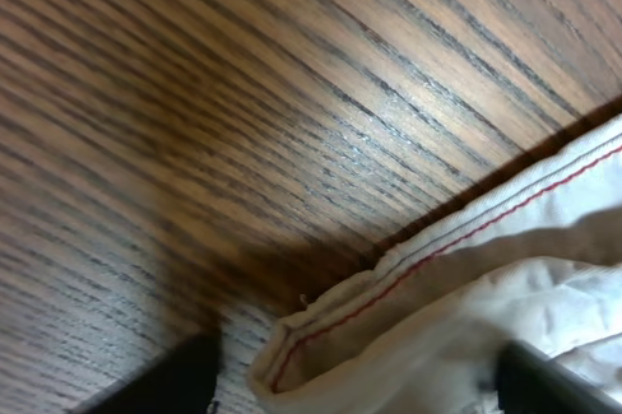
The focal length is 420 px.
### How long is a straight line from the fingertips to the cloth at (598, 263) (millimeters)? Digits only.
61

